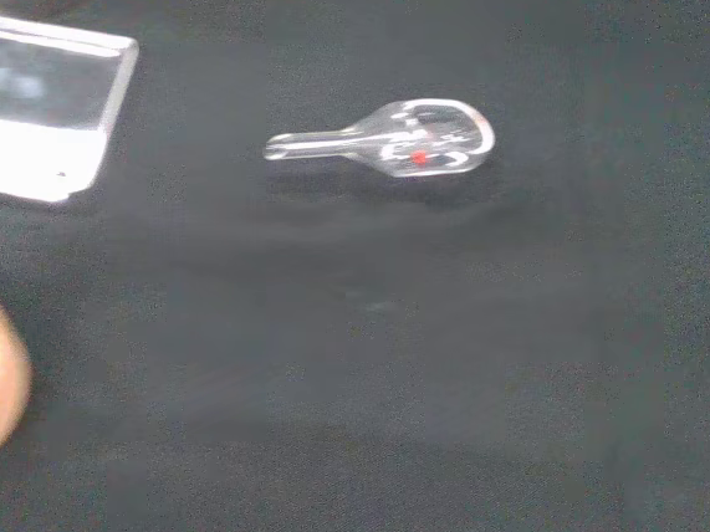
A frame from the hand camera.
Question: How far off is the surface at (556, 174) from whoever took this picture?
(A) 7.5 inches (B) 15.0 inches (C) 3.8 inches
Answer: B

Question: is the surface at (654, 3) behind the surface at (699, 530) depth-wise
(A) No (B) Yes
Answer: B

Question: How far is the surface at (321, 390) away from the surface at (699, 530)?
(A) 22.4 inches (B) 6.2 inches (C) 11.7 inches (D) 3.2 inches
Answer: B

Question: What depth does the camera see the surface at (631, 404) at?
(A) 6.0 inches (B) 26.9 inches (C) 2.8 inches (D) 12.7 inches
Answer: D

